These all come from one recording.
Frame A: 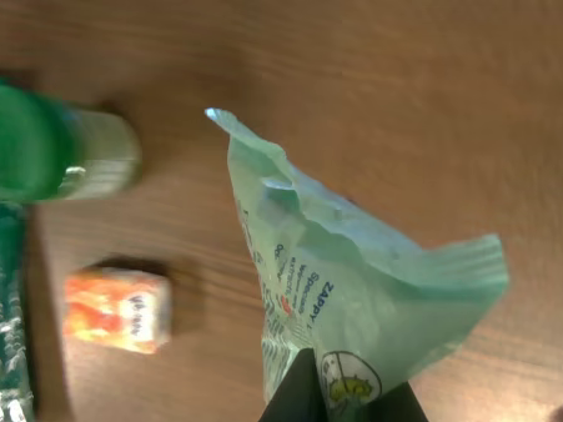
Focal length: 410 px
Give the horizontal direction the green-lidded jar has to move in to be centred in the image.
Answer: Right.
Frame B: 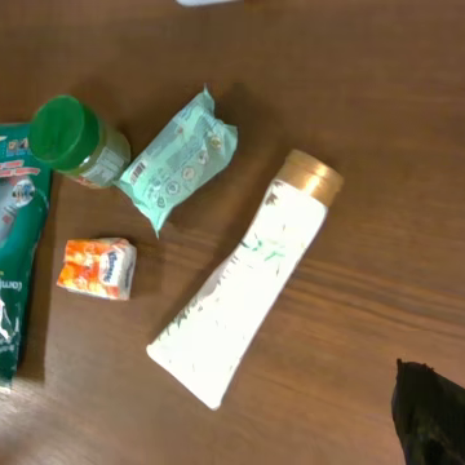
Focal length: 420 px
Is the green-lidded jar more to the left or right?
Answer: Left.
